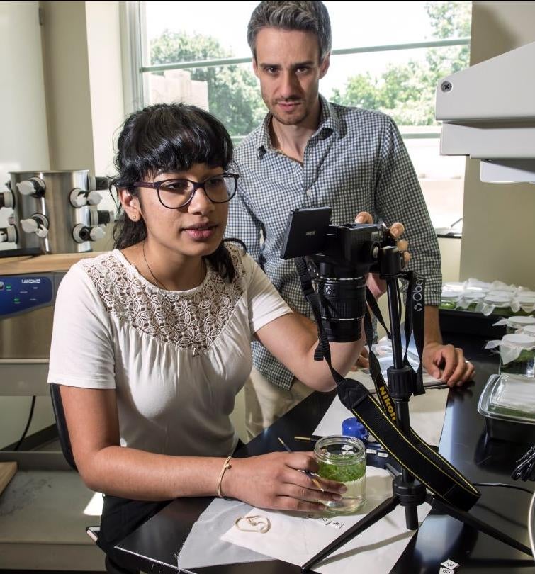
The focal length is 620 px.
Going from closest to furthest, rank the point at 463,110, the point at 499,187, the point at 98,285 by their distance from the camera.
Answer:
the point at 463,110
the point at 98,285
the point at 499,187

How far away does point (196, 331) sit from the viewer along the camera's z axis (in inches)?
51.8

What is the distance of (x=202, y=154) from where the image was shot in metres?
1.22

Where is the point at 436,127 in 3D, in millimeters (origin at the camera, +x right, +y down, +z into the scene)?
(743, -701, 2725)

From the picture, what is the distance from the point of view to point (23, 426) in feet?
9.35

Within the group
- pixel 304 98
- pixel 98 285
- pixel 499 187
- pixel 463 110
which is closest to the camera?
pixel 463 110

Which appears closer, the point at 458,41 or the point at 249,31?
the point at 249,31

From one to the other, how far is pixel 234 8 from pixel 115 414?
2.42 meters

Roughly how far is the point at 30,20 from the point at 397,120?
1750 mm

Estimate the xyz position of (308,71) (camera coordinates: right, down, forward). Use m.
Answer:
(0.11, -0.57, 1.65)

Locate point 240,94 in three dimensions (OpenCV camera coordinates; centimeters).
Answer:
(-13, -96, 308)

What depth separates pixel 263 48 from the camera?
165cm

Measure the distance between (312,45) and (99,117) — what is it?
1693 millimetres

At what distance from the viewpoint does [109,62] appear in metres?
3.08

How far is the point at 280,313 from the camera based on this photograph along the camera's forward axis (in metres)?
1.48

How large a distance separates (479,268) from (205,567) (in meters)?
1.69

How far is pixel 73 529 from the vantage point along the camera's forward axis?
2137 millimetres

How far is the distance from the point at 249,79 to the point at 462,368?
207 centimetres

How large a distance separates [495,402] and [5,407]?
2.26 m

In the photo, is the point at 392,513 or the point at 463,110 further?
the point at 392,513

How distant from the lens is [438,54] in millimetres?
2668

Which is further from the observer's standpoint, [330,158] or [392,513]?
[330,158]

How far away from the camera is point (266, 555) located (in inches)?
33.3
